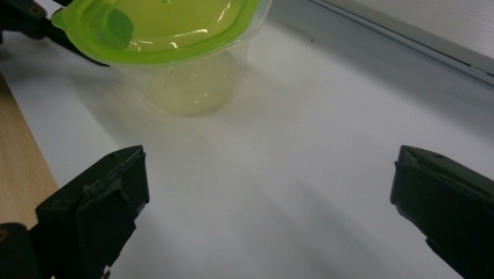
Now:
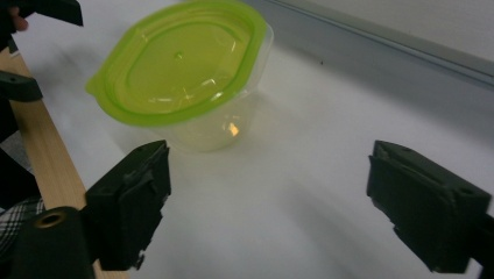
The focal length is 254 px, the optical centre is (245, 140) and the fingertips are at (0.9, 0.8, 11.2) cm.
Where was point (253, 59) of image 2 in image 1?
[253, 10]
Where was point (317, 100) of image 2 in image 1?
[307, 74]
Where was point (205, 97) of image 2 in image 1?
[194, 42]
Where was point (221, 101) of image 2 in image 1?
[212, 47]
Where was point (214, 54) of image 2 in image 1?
[209, 4]
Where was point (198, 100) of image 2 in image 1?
[185, 44]
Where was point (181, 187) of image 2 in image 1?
[152, 157]
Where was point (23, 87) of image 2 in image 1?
out of view
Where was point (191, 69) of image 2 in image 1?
[180, 16]
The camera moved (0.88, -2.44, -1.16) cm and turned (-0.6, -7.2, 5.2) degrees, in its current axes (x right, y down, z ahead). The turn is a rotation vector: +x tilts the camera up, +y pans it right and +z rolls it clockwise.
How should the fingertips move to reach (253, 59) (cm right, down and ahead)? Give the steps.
In image 1: (253, 10)
Lens distortion: small
With the camera's turn undone = (253, 10) rotated by (0.6, 7.2, -5.2) degrees = (273, 4)
Parallax in y = 4 - 59 = -55 px
Pixels from centre = 4 - 140 = -136 px
Depth = (focal length * move down - pixels from centre * move ahead) / parallax = (254 * (-2.44) - (-136) * (-1.16)) / (-55) = (-619.76 - 157.76) / (-55) = -777.52 / (-55) = 14.1 cm
Right of the camera = (x - centre x) * depth / focal length = (253 - 245) * 14.1 / 254 = 0.4 cm
Down from the camera = (y - centre y) * depth / focal length = (59 - 140) * 14.1 / 254 = -4.5 cm
Offset = (right, down, depth) - fingertips = (0.4, -4.5, 14.1) - (0.9, 0.8, 11.2) = (-0.5, -5.3, 2.9) cm
Would the fingertips close on that exact spot? no
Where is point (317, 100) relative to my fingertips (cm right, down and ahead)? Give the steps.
In image 1: (307, 74)
Lens distortion: small
With the camera's turn undone = (307, 74) rotated by (0.6, 7.2, -5.2) degrees = (336, 61)
Parallax in y = 61 - 100 = -39 px
Pixels from centre = 61 - 140 = -79 px
Depth = (focal length * move down - pixels from centre * move ahead) / parallax = (254 * (-2.44) - (-79) * (-1.16)) / (-39) = (-619.76 - 91.64) / (-39) = -711.4 / (-39) = 18.2 cm
Right of the camera = (x - centre x) * depth / focal length = (317 - 245) * 18.2 / 254 = 5.2 cm
Down from the camera = (y - centre y) * depth / focal length = (100 - 140) * 18.2 / 254 = -2.9 cm
Offset = (right, down, depth) - fingertips = (5.2, -2.9, 18.2) - (0.9, 0.8, 11.2) = (4.3, -3.7, 7.0) cm
Would the fingertips close on that exact spot? no
